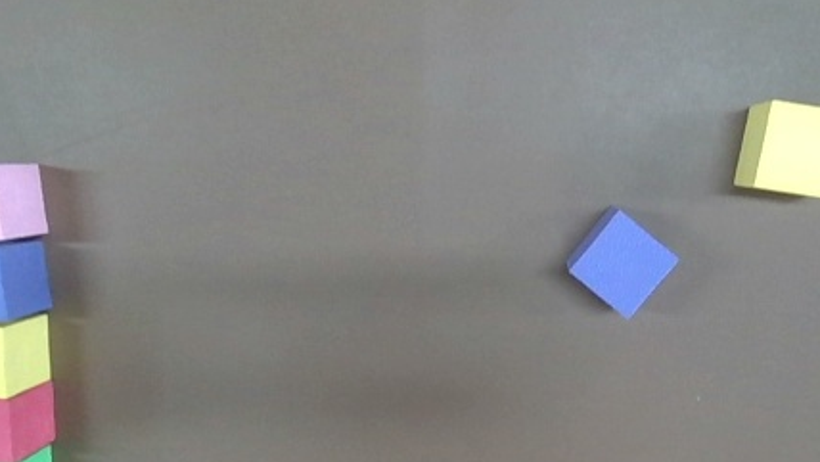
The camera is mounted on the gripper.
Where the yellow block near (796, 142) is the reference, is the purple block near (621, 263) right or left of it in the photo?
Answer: left
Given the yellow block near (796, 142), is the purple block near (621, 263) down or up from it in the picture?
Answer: down
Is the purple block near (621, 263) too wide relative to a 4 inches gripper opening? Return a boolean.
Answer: false
